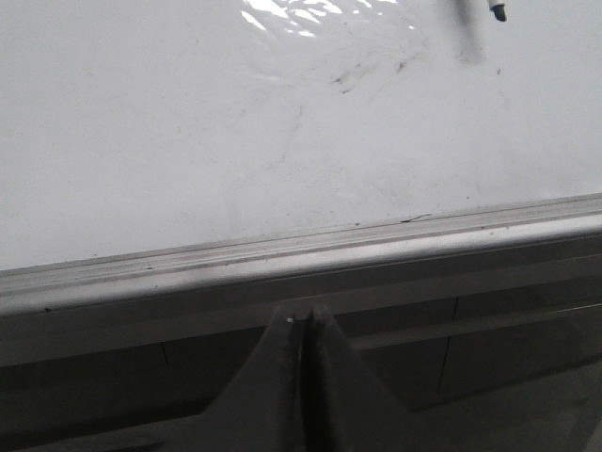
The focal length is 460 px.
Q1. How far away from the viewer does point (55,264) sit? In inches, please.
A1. 8.1

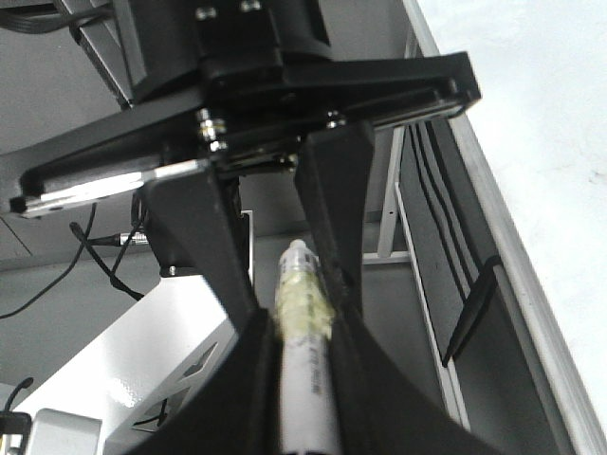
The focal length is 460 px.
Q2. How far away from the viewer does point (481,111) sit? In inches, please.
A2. 18.4

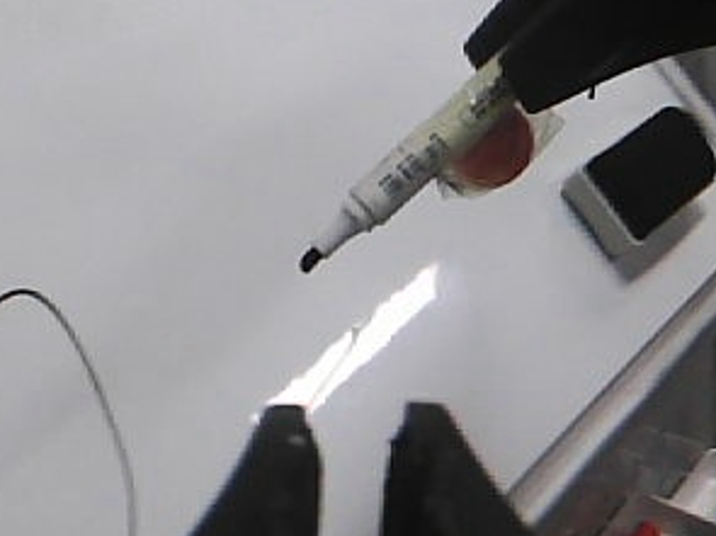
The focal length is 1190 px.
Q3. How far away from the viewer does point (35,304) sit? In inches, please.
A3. 18.1

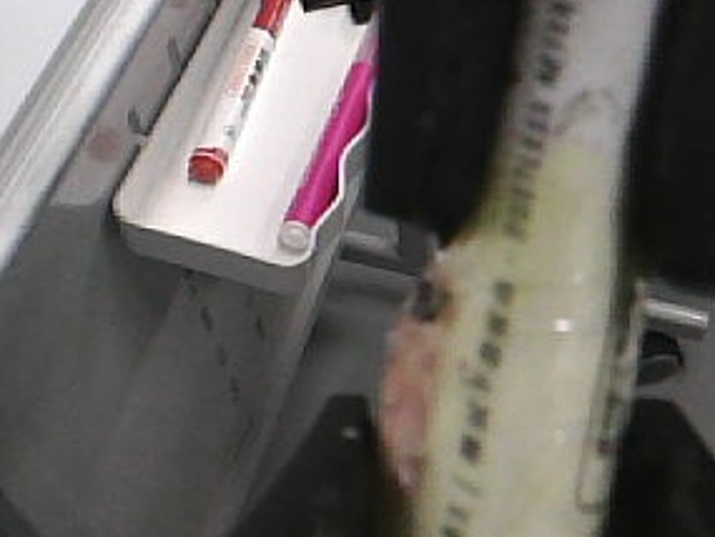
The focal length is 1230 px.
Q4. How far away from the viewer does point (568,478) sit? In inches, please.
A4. 3.5

